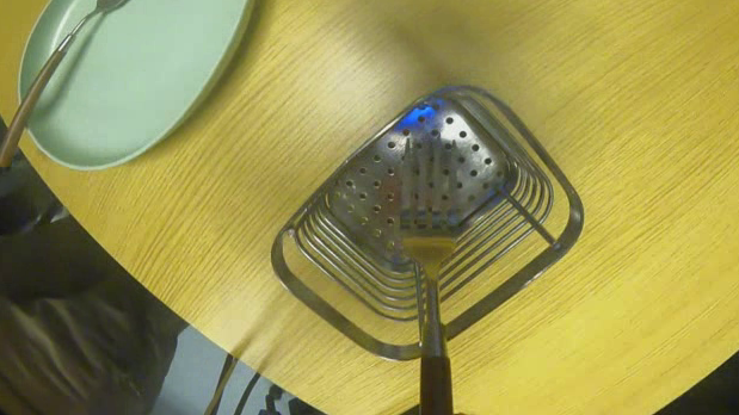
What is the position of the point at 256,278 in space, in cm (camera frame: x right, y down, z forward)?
(-7.8, 5.2, 25.3)

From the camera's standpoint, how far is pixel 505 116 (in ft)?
0.676

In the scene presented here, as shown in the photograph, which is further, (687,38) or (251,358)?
(251,358)

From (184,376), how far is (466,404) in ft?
3.767

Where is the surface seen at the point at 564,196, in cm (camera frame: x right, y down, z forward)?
(11.6, -1.1, 21.6)

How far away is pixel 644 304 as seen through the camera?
0.230 metres

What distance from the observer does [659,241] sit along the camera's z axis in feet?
0.708

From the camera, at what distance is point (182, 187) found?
0.238 metres

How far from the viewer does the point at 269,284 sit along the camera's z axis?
25.3cm

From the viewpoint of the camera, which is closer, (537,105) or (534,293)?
(537,105)

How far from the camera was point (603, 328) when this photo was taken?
9.43 inches

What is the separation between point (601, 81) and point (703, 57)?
0.092 meters

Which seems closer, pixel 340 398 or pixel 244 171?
pixel 244 171

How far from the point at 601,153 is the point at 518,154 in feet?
0.180

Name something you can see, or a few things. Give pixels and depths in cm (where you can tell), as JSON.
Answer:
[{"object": "tabletop", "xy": [337, 2], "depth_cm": 19.5}, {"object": "pale green oval plate", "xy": [170, 62], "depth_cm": 20.2}, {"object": "wire cutlery holder", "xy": [505, 265]}, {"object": "fork", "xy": [432, 324]}]

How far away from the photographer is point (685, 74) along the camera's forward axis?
180 millimetres

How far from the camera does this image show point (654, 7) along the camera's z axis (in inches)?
6.64

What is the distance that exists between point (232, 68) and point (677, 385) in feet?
1.550
